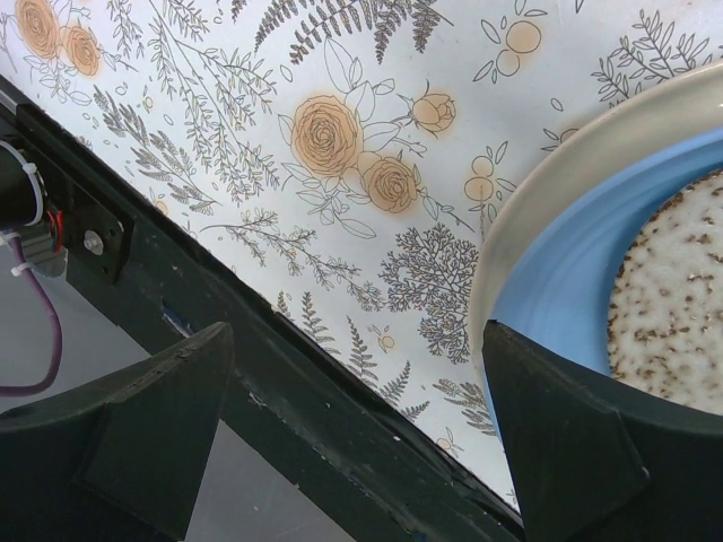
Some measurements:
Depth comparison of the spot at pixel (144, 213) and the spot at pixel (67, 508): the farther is the spot at pixel (144, 213).
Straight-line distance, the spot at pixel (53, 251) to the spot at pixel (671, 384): 41 centimetres.
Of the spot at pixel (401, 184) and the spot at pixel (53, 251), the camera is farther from the spot at pixel (53, 251).
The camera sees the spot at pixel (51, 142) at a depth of 32 centimetres.
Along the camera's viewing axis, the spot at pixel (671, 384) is 17 centimetres out.
